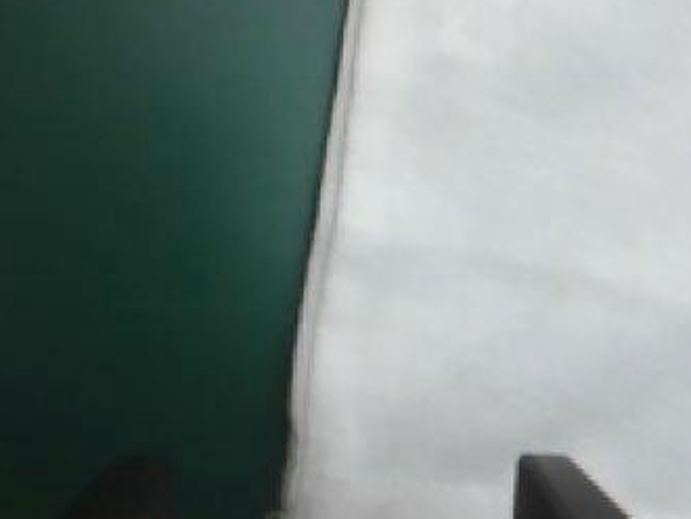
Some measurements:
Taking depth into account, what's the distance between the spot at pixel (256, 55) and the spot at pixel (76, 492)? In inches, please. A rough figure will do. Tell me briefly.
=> Somewhere around 3 inches.
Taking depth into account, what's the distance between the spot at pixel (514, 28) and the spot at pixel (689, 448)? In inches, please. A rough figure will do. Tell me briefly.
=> Somewhere around 3 inches.
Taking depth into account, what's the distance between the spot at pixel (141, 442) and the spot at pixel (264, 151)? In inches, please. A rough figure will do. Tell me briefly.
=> Somewhere around 2 inches.
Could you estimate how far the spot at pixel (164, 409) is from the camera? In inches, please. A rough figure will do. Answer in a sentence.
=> It's about 6 inches away.
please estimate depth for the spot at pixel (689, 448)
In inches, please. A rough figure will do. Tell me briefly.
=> Maybe 6 inches.
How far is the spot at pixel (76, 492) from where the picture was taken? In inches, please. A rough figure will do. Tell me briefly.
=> Depth: 6 inches.
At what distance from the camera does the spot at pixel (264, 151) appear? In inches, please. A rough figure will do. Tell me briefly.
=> Close to 6 inches.
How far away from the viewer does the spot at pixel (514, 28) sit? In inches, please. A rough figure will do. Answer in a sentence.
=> That's 6 inches.
